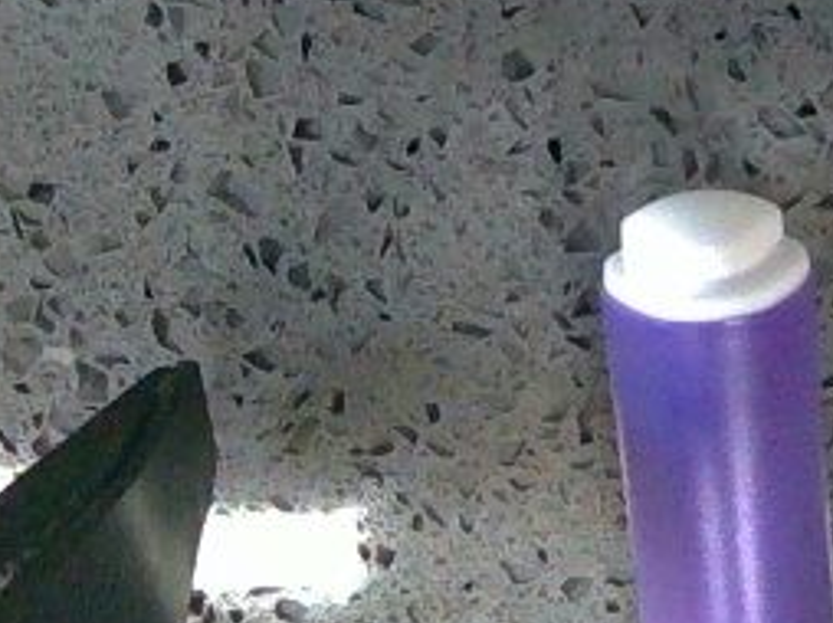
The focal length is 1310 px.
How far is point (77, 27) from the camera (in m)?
0.10
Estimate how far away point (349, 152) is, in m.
0.10
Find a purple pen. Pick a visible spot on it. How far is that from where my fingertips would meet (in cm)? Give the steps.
Where the fingertips would meet: pixel (707, 405), depth ≈ 10.2 cm
Purple pen: pixel (706, 290), depth ≈ 9.2 cm
Forward = object depth − fingertip depth = 9.2 − 10.2 = -1.0 cm
Right of the fingertips ≈ -0.1 cm
Down from the fingertips ≈ -1.0 cm
Total distance = √(forward² + right² + down²) = √((-1.0)² + (-0.1)² + (-1.0)²) = 1.4 cm
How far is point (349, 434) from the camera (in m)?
0.11
